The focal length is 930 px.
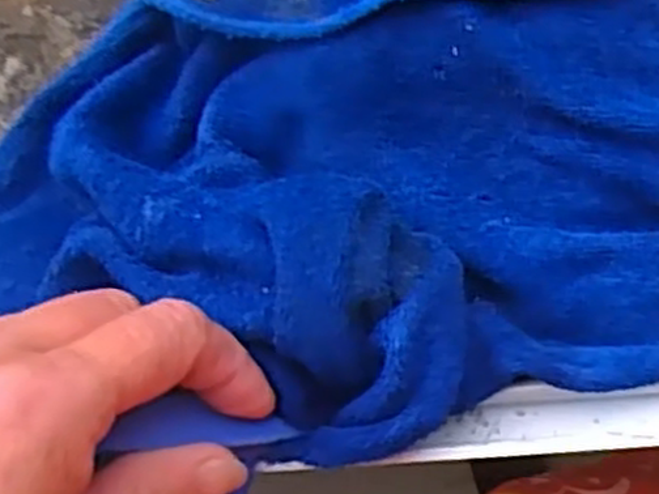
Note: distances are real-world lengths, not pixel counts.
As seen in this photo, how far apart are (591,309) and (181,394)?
0.11m

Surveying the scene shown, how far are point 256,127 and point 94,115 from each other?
1.72 inches

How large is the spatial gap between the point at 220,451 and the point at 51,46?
14.8 cm

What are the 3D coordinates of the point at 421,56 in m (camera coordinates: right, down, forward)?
(0.028, -0.056, 0.274)

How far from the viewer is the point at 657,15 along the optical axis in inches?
10.41

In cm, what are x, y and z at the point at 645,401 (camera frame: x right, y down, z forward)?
(9.4, 4.7, 26.9)

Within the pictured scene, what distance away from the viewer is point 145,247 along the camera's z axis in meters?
0.27

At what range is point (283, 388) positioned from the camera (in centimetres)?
25.8

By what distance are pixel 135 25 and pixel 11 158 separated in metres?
0.06

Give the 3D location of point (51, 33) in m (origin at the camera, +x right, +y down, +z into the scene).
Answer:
(-0.082, -0.067, 0.321)

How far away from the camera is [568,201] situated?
0.27 meters

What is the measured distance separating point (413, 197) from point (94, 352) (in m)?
0.10

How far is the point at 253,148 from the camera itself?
289 millimetres

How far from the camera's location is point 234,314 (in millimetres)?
256

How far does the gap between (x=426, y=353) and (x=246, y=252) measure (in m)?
0.05

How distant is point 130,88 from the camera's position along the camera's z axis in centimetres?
29.9

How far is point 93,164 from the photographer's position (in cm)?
27.4

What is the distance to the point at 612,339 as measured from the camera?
26.1 cm
